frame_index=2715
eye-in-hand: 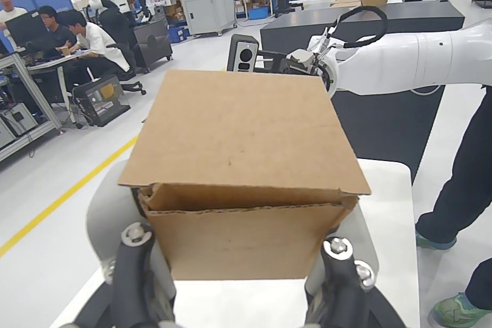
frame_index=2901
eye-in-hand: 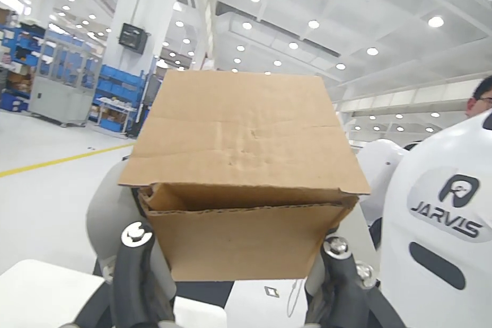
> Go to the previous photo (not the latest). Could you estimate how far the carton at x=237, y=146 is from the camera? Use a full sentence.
Seen from the camera, the carton at x=237, y=146 lies at a depth of 9.5 cm.
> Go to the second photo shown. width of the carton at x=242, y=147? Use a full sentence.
The true width of the carton at x=242, y=147 is 8.0 cm.
